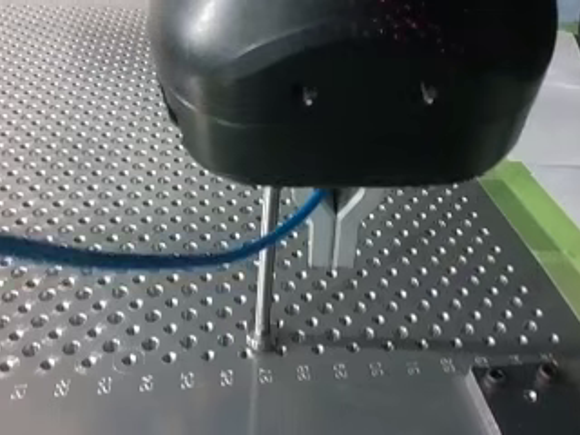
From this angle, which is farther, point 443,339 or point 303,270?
point 303,270

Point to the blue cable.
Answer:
(80, 256)

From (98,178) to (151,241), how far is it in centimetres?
8.9

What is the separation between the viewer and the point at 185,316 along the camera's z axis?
315 mm

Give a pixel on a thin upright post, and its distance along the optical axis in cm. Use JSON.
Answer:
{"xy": [263, 272], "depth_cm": 26.9}

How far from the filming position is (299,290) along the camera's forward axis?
1.100ft

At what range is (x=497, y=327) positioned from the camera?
1.072ft

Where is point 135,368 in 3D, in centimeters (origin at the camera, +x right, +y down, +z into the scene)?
(-7.9, 7.7, 28.0)

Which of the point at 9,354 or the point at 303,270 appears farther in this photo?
the point at 303,270

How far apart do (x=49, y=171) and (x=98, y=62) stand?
0.217 meters

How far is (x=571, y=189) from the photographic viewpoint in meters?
0.458

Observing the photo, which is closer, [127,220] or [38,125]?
[127,220]

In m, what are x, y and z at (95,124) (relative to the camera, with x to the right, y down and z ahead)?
(-0.169, -0.081, 0.482)

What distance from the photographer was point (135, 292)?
1.059 ft

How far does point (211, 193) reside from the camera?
412 mm

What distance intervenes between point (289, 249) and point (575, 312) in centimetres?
18.3

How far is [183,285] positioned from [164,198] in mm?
98

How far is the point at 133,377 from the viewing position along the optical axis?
275 millimetres

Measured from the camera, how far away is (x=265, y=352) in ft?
0.969
